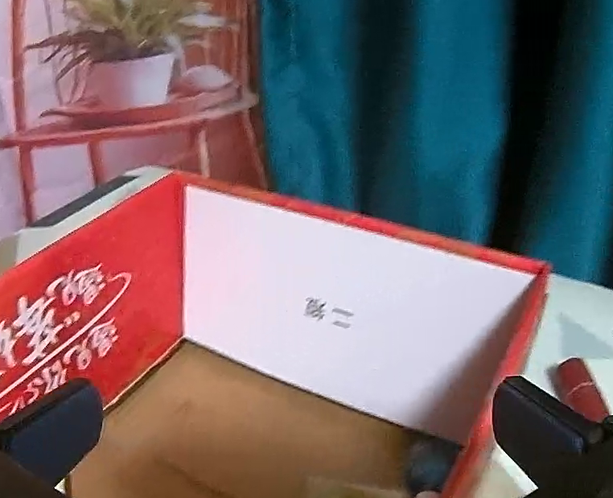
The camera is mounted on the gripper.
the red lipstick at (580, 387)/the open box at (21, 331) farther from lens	the red lipstick
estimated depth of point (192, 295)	16.1 inches
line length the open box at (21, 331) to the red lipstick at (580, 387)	13.6 inches
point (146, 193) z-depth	14.1 inches
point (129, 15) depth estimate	37.7 inches
